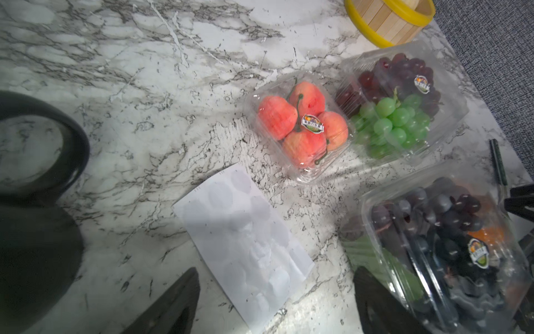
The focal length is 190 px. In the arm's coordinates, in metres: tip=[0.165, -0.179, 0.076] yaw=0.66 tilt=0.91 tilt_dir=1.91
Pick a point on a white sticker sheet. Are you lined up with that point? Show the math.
White sticker sheet: at (242, 240)
Spot straight below the gripper: (242, 265)
Offset right in the image ≈ -0.002 m
Offset up in the image ≈ 0.019 m
Image right, in the arm's axes = (cos(yaw), sin(yaw)) = (cos(0.66), sin(0.66)) = (0.790, 0.613)
Image up, in the arm's axes = (-sin(yaw), cos(yaw)) = (-0.613, 0.790)
Move = offset right × image right + offset up × image up = -0.002 × (0.790, 0.613) + 0.019 × (-0.613, 0.790) = (-0.013, 0.014) m
Goal = tip + move = (0.165, -0.179) + (-0.013, 0.014) = (0.152, -0.165) m
Distance to move = √((-0.013)² + 0.014²) = 0.019 m
Lined up (within 0.02 m)? 0.019 < 0.02, so yes
